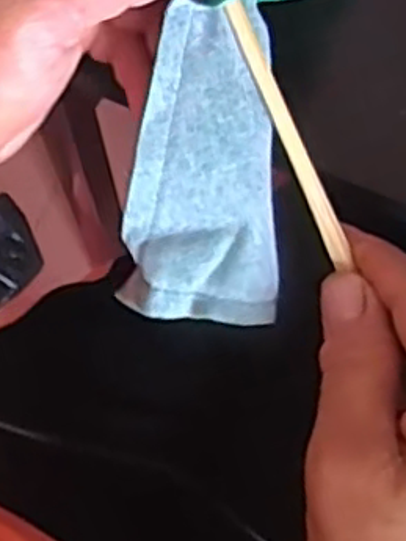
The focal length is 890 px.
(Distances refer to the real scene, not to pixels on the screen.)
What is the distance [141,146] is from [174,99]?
0.017 meters

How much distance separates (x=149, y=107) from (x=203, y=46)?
0.025 metres

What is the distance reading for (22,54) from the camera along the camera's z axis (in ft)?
0.759

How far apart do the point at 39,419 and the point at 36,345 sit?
1.72 inches

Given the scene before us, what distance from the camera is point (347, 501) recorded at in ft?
0.820

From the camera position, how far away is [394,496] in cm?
24.3

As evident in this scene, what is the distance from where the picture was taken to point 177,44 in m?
0.263

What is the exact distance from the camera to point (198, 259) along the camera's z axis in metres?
0.280

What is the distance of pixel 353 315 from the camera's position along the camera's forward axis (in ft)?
0.906

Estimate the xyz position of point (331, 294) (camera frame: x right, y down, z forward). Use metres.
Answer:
(0.040, 0.007, 0.280)

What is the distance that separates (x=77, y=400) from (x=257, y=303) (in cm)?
26.6

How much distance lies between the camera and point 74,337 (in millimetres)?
541

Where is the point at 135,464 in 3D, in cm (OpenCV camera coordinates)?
(-3.7, 10.5, 50.7)

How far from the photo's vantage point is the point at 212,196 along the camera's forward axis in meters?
0.271

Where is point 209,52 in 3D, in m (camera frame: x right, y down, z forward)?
(0.002, -0.066, 0.265)

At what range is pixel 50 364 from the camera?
535 mm
